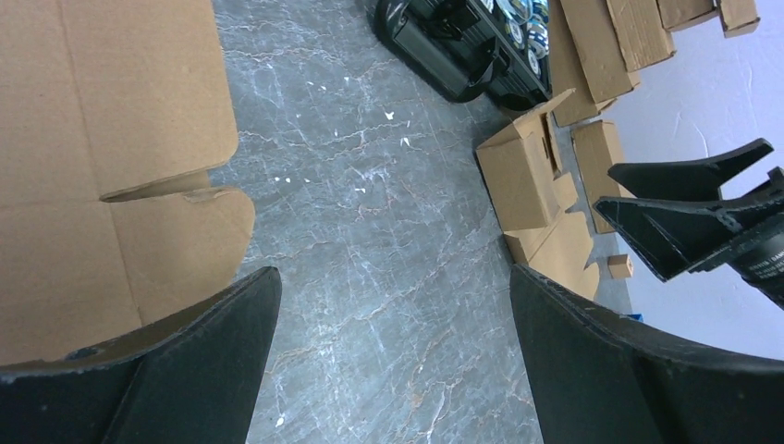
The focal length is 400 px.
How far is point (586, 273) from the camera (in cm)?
56.8
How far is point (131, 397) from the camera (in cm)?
6.5
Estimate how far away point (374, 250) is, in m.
0.279
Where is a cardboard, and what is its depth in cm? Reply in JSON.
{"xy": [646, 42], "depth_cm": 51.4}
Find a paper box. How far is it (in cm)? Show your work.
Pixel: (518, 153)
Endpoints: (511, 229), (525, 113)
Size in pixels = √((525 − 511)² + (229 − 113)²) = 117 px
True size ≈ 11.6 cm
Distance from the camera = focal length × true size / size in pixels = 400 × 11.6 / 117 = 39.7 cm
